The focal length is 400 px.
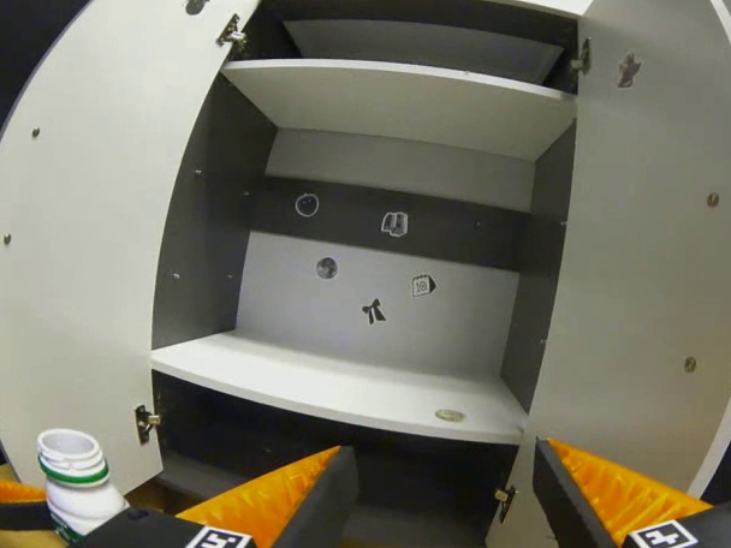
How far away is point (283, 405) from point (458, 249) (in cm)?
38.5

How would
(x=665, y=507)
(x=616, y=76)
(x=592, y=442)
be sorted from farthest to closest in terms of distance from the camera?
(x=616, y=76)
(x=592, y=442)
(x=665, y=507)

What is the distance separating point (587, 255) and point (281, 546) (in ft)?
1.072

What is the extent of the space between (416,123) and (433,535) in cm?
68.8

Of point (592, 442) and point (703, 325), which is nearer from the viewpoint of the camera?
point (703, 325)

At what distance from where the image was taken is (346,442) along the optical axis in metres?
0.651

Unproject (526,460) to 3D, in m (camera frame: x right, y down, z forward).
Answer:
(0.160, 0.226, 0.336)

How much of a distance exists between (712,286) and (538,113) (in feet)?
1.269

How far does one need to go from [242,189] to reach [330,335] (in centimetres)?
31.4

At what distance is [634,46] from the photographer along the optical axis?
8.49 inches

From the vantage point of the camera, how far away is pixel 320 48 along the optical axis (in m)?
0.613

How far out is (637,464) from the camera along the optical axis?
15.4 centimetres

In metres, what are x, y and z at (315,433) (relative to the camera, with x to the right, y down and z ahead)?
(-0.105, 0.335, 0.666)

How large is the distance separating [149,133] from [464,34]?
0.481 metres

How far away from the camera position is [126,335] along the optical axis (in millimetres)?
381

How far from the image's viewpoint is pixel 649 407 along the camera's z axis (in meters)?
0.161

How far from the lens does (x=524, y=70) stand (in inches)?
21.70

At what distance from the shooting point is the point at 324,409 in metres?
0.388

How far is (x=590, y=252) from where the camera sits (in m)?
0.289

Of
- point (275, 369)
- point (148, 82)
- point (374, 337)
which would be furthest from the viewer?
point (374, 337)

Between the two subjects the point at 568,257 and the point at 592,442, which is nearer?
the point at 592,442

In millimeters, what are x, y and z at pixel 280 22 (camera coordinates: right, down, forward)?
(-169, -478, 514)

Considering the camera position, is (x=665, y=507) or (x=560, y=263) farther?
(x=560, y=263)
